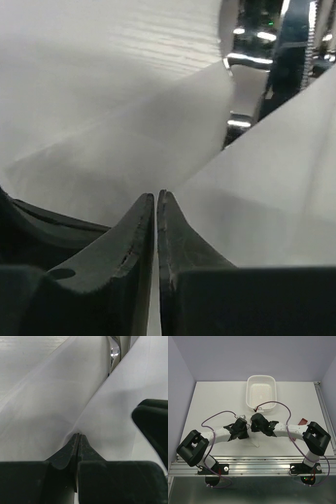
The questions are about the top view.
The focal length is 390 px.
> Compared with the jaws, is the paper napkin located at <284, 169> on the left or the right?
For the paper napkin located at <284, 169>, it's right.
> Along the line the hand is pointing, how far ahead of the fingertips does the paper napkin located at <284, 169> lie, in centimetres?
Still 3.3 cm.
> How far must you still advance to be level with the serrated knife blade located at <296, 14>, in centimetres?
The serrated knife blade located at <296, 14>: 7.3 cm.
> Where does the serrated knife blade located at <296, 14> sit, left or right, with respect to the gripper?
The serrated knife blade located at <296, 14>? right.
